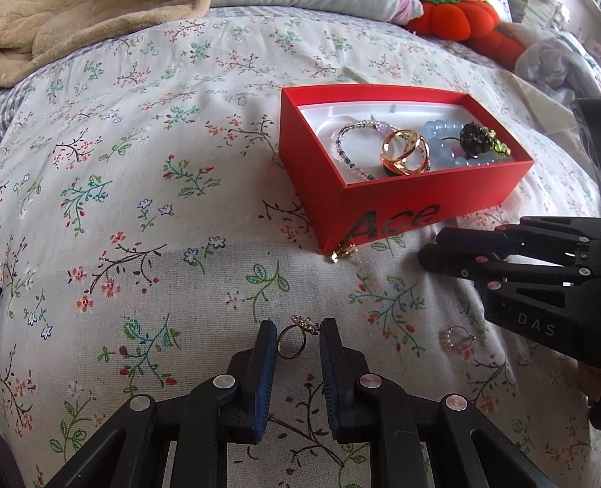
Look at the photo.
In the depth comparison of point x=161, y=58 and point x=287, y=164, the closer one is point x=287, y=164.
Of point x=379, y=172 and point x=202, y=78, the shallower in depth is point x=379, y=172.
Looking through the camera, point x=390, y=260 is about 162 mm away.
Between point x=287, y=164 and point x=148, y=97, the distance is 202 mm.
Point x=148, y=97 sits 236 mm from the camera.
A string stretched from point x=161, y=58 to point x=275, y=372 would measure 429 mm.
